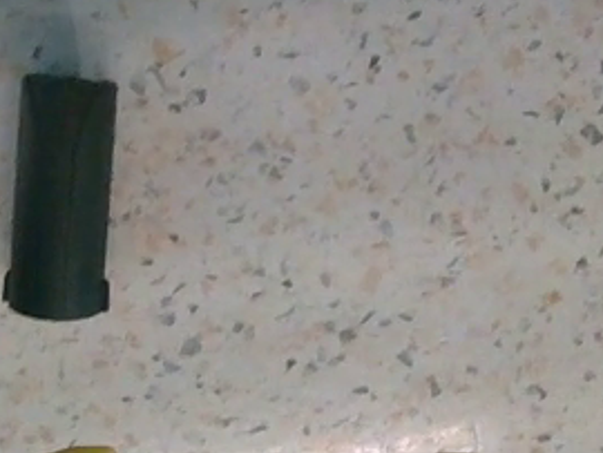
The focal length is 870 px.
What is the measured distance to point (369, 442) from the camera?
0.171m

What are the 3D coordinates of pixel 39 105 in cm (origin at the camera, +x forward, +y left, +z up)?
(12.9, 4.0, 1.8)

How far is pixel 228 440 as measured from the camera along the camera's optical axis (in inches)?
6.47

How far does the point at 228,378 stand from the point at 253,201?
0.034 metres

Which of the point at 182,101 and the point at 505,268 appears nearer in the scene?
the point at 182,101

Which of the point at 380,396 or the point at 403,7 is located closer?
the point at 403,7

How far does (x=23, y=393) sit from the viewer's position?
0.153 meters

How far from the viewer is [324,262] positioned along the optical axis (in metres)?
0.159

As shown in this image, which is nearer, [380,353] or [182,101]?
[182,101]

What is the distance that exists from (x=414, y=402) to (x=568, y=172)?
0.172 ft

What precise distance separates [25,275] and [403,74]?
72 millimetres

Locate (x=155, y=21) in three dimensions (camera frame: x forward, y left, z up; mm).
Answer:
(140, 24, 34)

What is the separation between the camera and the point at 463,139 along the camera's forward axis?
158mm

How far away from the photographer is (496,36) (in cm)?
15.4

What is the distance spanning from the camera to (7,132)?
14.0 centimetres

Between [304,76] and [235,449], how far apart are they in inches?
2.78

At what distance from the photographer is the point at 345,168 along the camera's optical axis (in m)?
0.154

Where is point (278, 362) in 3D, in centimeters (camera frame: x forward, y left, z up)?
(16.2, 0.4, -2.5)

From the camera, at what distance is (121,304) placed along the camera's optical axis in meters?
0.152

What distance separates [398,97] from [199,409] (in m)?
0.067

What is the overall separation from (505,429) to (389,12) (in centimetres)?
8.6
